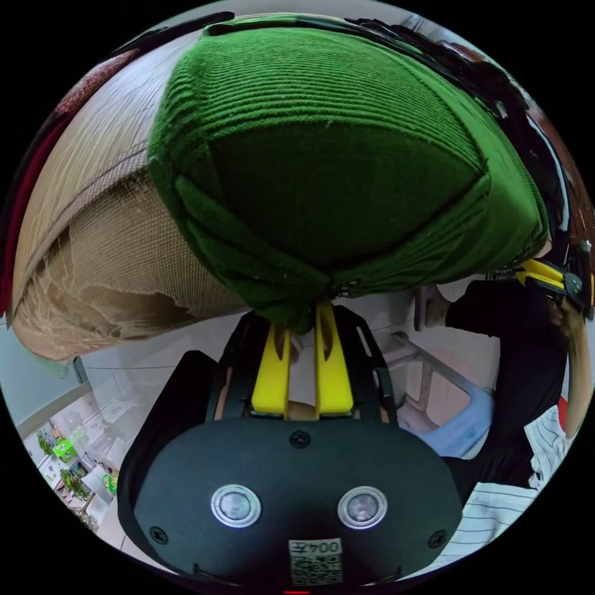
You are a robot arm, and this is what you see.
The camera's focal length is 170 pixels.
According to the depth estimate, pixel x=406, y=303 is 821 mm from the camera.
